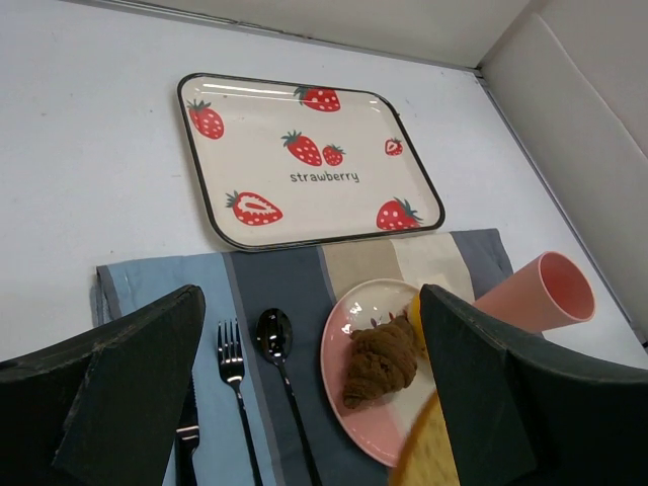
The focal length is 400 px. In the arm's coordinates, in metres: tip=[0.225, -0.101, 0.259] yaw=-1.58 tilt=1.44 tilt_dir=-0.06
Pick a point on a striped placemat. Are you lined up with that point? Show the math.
Striped placemat: at (152, 284)
Spot straight below the gripper: (203, 403)
Offset right in the picture ≈ -0.065 m
Offset up in the picture ≈ 0.099 m
Picture right, in the arm's axes = (cos(yaw), sin(yaw)) = (cos(-1.58), sin(-1.58)) = (-0.009, -1.000)
Picture up, in the arm's axes = (-sin(yaw), cos(yaw)) = (1.000, -0.009)
Move = offset right · picture right + offset up · picture up = -0.065 · (-0.009, -1.000) + 0.099 · (1.000, -0.009) = (0.100, 0.064) m
New position = tip + move = (0.225, -0.101) + (0.100, 0.064) = (0.325, -0.037) m
Distance to move = √(0.100² + 0.064²) = 0.119 m
Lined up (within 0.02 m)? 0.119 ≥ 0.02, so no
